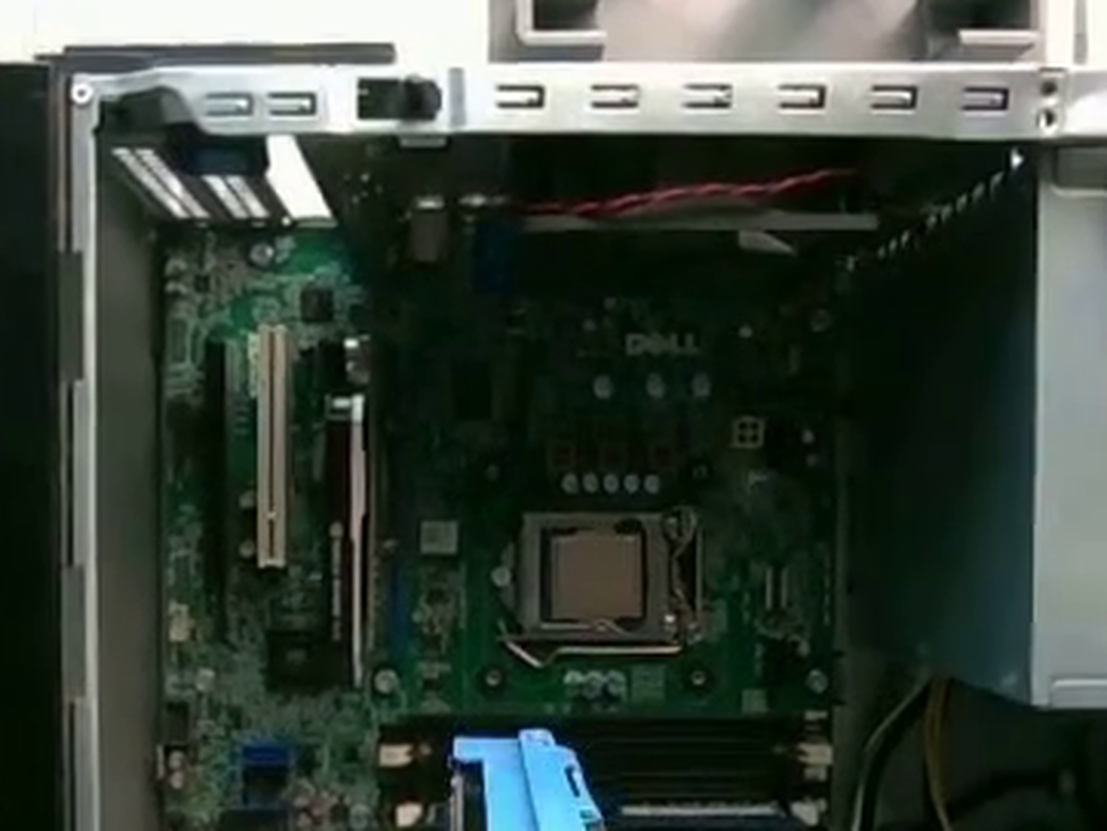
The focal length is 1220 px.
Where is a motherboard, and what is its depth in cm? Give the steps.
Pixel: (501, 492)
Edges: (167, 562), (835, 562)
Size in the image = 835 − 167 = 668 px
Physical size ≈ 24.4 cm
Depth = focal length × physical size ÷ size in the image = 1220 × 24.4 ÷ 668 = 44.6 cm
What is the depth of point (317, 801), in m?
0.44
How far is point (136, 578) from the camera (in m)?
0.42
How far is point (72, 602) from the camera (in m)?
0.29
